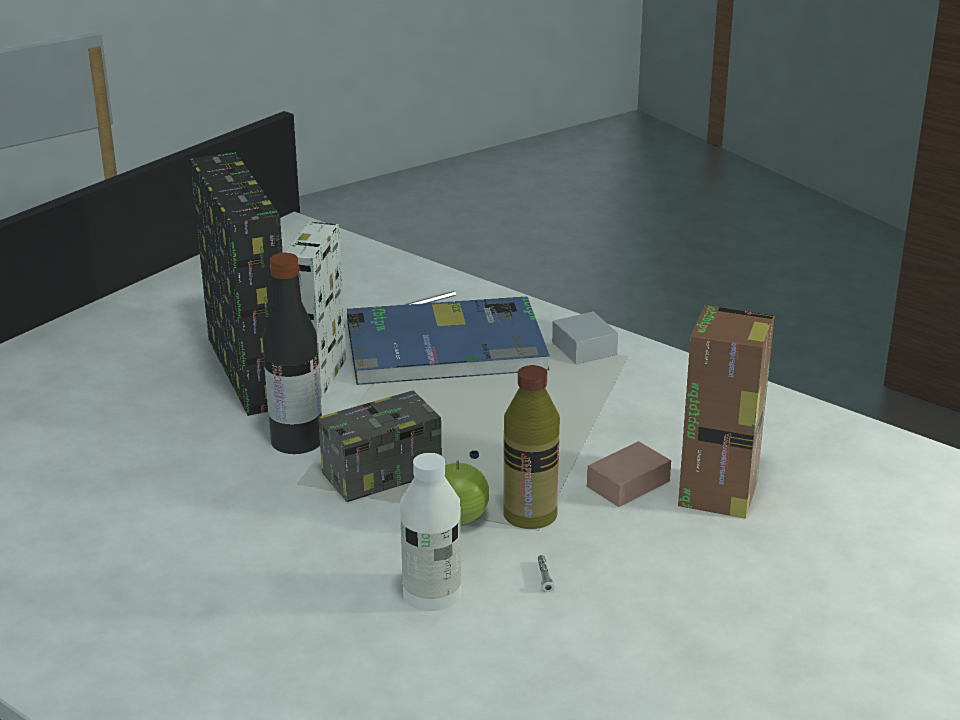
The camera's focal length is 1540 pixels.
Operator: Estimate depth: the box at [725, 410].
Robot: Approximately 1.58m
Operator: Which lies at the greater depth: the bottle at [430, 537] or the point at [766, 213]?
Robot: The point at [766, 213]
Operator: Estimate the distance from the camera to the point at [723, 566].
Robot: Approximately 1.56m
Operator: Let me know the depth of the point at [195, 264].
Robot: Approximately 2.17m
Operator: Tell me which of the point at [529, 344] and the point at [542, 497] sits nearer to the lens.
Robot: The point at [542, 497]
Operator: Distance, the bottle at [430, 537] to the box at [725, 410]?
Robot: Approximately 0.34m
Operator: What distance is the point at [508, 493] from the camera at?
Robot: Approximately 1.61m
